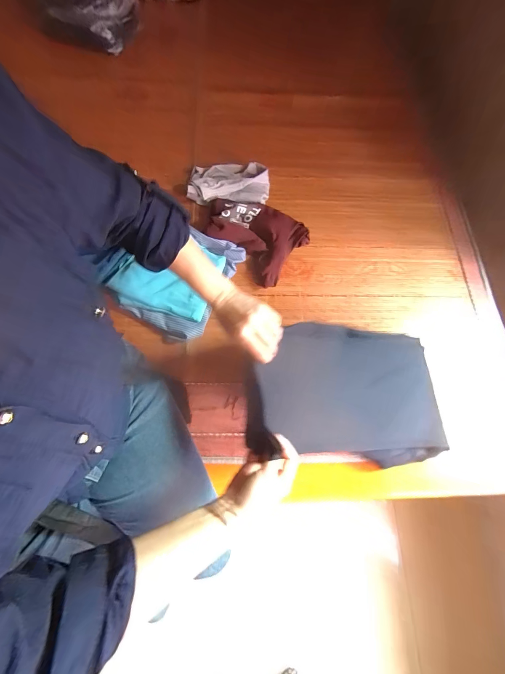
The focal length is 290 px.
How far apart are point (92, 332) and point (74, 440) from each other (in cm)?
9.2

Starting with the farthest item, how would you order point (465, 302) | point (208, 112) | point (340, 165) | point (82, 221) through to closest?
point (208, 112)
point (340, 165)
point (465, 302)
point (82, 221)

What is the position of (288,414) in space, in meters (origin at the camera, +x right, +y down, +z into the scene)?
(0.060, 0.133, 0.520)

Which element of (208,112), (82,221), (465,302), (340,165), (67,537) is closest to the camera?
(82,221)

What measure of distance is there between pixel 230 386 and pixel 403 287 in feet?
1.603

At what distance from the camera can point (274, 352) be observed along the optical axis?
1.528 ft

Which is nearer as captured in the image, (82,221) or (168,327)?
(82,221)

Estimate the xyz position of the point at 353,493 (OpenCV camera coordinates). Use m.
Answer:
(0.201, 0.312, 0.620)

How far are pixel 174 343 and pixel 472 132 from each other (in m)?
1.271

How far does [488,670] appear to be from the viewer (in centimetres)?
115.7

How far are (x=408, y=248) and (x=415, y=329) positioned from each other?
0.723 ft

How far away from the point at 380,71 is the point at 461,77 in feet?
0.892

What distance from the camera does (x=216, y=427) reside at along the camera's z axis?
23.63 inches

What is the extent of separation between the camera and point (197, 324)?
0.634m

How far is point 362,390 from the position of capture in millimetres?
579

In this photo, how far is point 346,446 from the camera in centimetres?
54.2

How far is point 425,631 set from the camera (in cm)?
131.4

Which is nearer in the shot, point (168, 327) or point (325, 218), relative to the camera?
point (168, 327)

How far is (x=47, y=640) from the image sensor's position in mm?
247

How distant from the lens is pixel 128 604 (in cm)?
29.0

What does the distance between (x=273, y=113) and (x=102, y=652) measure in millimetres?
1147

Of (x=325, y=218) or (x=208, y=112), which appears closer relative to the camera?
(x=325, y=218)

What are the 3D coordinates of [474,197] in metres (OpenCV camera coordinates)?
(0.925, -0.588, 1.216)
